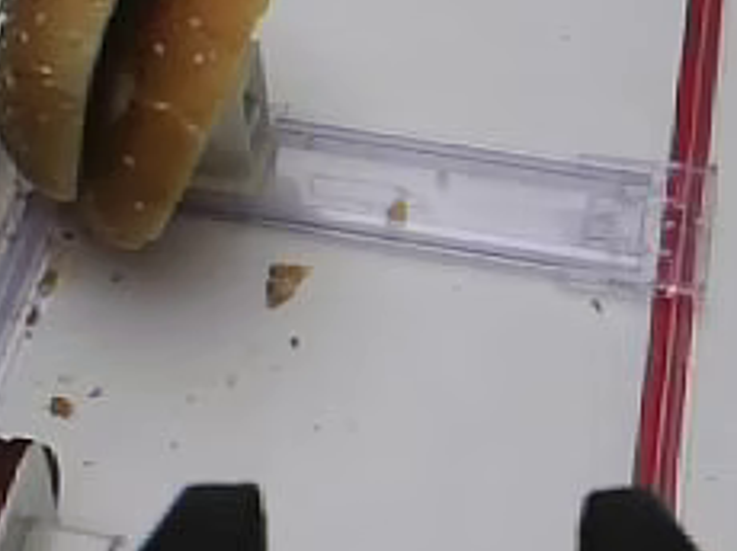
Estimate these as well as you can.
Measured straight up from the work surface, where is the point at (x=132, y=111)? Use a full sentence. The point at (x=132, y=111) is 6.6 cm above the work surface.
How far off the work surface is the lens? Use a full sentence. The camera is 33.6 cm above the work surface.
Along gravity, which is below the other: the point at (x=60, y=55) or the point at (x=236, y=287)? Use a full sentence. The one that's lower is the point at (x=236, y=287).
